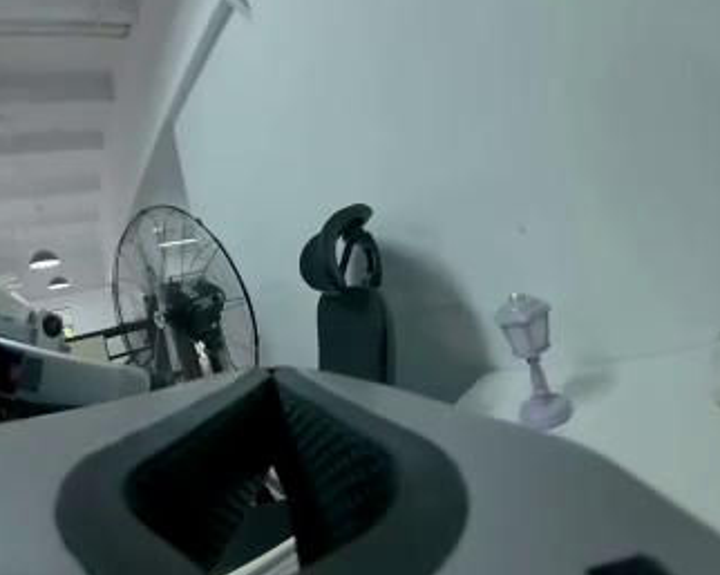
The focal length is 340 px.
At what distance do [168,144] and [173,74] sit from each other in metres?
0.50

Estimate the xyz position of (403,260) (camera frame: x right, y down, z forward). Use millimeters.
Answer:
(98, -58, 771)

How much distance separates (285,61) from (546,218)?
0.82m

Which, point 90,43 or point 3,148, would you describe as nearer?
point 90,43

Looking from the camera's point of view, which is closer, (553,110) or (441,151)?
(553,110)

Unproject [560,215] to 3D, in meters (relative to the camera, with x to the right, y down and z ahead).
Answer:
(0.327, -0.099, 0.523)

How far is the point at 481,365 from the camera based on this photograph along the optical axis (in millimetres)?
707

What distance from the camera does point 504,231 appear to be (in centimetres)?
59.8

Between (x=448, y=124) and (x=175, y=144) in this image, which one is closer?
(x=448, y=124)

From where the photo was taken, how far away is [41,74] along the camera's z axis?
183.2 cm

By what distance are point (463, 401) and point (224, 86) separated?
131.8cm

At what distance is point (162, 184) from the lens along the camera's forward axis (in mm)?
1964

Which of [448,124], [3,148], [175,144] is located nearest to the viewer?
[448,124]

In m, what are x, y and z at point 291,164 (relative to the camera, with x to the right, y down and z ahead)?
(-0.198, -0.364, 0.946)

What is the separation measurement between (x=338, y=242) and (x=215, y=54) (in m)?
1.08

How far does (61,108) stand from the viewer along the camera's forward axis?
7.343 feet

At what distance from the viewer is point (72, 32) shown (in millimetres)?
1411

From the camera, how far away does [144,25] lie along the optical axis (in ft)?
4.95

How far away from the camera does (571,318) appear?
1.835 feet

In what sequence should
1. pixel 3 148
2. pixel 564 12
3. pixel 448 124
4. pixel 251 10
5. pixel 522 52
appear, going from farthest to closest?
pixel 3 148, pixel 251 10, pixel 448 124, pixel 522 52, pixel 564 12

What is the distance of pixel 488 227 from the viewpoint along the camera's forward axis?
616 millimetres

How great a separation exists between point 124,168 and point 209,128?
2085mm

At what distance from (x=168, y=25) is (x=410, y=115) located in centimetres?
163.5
